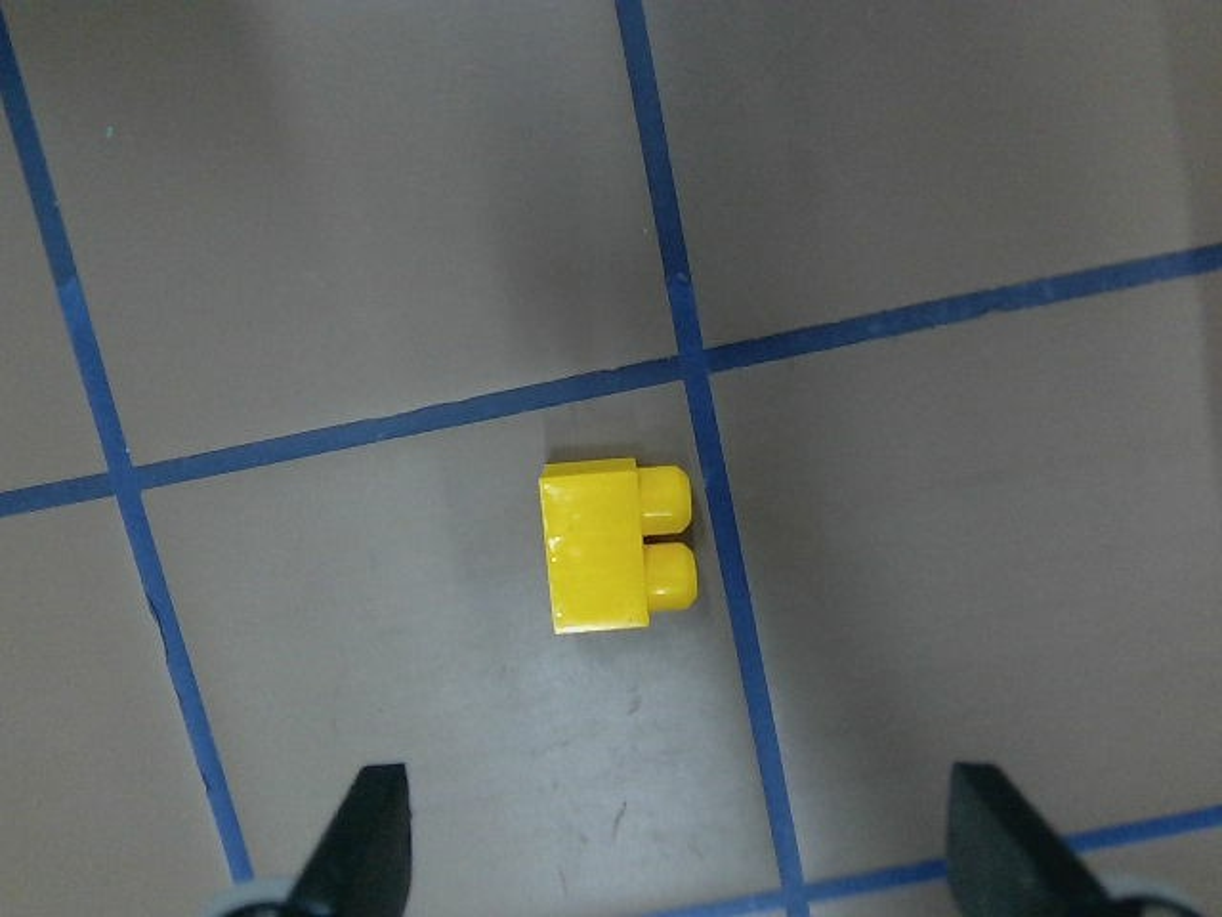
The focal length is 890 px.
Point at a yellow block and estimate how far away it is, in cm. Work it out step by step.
Position in the image: (608, 577)
Opposite edges: (612, 459), (625, 626)
Apparent size = sqrt((625 - 612)**2 + (626 - 459)**2) = 168 px
Real size ~ 6.8 cm
Distance = focal length * real size / apparent size = 890 * 6.8 / 168 = 36.0 cm
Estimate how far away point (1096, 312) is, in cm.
35.2
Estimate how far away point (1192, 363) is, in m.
0.356
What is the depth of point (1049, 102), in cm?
33.4
